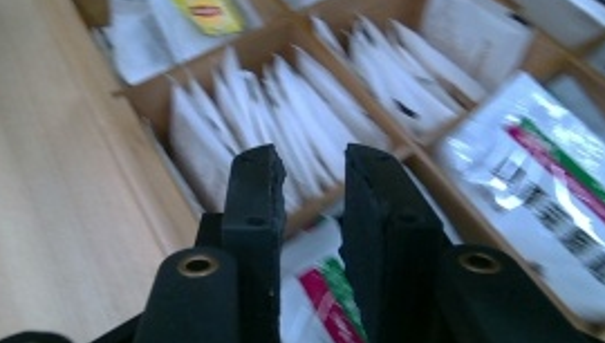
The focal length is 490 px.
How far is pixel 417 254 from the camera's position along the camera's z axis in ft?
0.232

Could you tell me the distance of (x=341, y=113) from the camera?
16.5cm

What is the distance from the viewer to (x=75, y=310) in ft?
0.643

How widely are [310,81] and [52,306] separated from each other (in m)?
0.139

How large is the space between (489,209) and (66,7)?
16.9cm

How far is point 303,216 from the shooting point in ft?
0.473

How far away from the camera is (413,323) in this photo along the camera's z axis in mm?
75

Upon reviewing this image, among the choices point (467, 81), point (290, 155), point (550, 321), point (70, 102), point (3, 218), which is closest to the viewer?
point (550, 321)

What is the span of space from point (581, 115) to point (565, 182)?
0.039 meters

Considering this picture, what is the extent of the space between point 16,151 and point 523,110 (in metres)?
0.225

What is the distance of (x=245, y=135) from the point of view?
16.2cm

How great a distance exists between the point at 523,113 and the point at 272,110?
8.0 cm

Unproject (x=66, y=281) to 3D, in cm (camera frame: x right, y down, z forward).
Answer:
(-10.0, 4.7, 20.2)

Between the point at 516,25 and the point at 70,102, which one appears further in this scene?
the point at 70,102

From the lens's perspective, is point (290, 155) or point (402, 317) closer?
point (402, 317)

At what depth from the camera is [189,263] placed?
0.066m

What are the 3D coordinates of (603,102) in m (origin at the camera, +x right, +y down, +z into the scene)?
(0.100, -0.023, 0.168)

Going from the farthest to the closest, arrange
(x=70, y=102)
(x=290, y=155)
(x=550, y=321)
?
(x=70, y=102) > (x=290, y=155) > (x=550, y=321)

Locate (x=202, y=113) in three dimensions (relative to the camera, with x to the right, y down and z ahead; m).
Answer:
(-0.035, -0.020, 0.168)

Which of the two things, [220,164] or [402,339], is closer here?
[402,339]

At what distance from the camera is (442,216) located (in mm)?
148

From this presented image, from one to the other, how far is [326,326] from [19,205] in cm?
16.2

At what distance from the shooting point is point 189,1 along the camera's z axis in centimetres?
19.7
